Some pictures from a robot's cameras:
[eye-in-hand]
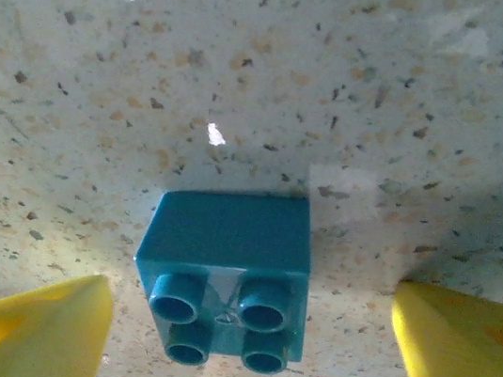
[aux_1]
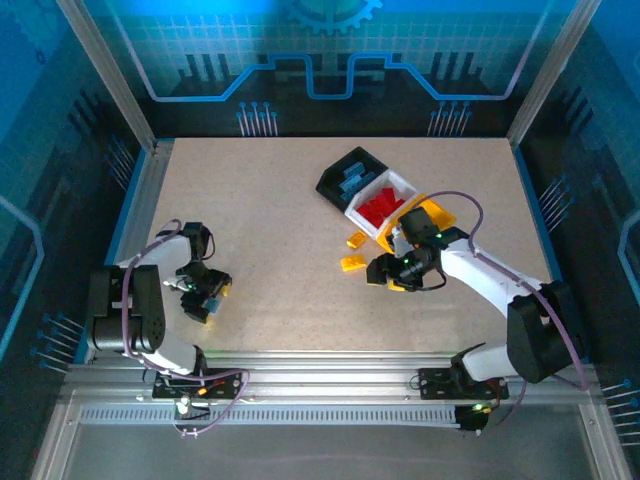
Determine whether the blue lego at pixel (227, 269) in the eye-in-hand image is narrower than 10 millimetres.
No

